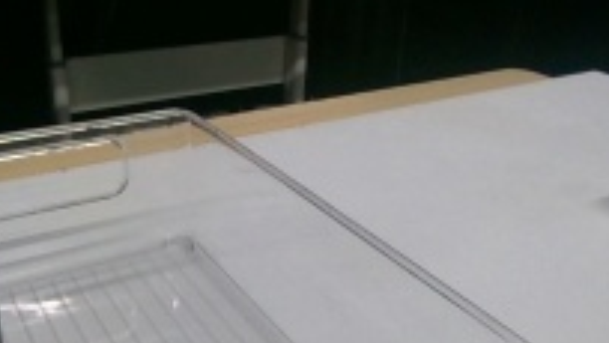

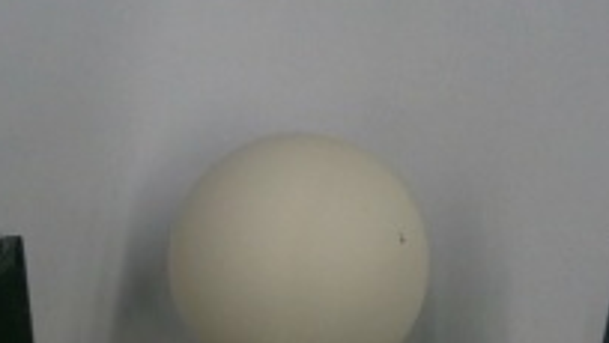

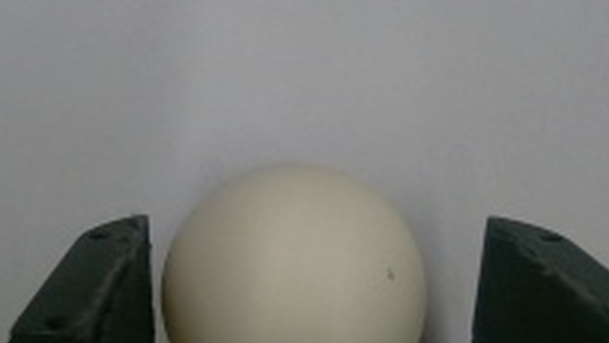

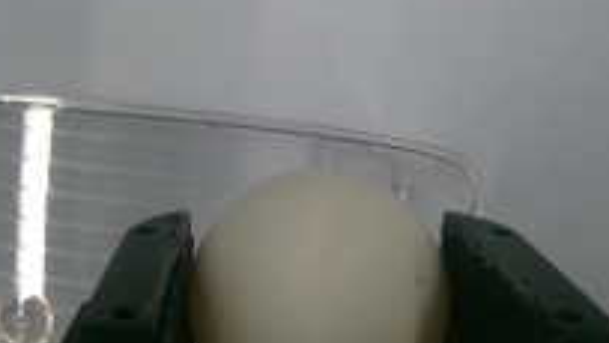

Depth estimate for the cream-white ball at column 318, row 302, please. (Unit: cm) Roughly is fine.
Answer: about 8 cm
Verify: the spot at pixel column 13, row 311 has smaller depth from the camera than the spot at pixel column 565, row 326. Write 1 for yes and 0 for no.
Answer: 0
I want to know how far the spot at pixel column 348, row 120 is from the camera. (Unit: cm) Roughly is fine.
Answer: about 22 cm
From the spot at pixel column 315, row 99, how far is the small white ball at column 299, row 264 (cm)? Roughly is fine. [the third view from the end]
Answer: about 6 cm
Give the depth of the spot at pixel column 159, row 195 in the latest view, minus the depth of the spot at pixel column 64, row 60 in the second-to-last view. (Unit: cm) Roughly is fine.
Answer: 8 cm
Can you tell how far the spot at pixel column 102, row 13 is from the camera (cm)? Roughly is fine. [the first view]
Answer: about 188 cm
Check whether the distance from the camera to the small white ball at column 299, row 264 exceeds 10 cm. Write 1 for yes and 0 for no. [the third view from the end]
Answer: 0
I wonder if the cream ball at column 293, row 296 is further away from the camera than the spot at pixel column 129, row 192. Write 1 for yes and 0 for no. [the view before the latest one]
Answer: 0
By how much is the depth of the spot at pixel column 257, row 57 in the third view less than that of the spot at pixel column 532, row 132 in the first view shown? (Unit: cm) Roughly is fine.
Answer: 45 cm
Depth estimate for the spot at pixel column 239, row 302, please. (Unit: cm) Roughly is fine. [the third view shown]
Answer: about 7 cm
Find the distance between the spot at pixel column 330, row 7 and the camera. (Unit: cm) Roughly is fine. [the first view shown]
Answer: about 223 cm
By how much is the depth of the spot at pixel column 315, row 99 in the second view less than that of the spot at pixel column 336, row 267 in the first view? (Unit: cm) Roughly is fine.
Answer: 12 cm
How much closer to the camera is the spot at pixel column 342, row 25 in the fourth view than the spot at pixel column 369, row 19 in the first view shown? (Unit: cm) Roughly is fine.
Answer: 209 cm
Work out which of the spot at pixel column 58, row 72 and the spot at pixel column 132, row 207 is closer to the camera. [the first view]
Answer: the spot at pixel column 132, row 207
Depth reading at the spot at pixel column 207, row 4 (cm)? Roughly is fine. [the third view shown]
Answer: about 14 cm
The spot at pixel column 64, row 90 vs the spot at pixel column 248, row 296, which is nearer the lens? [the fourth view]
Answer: the spot at pixel column 248, row 296
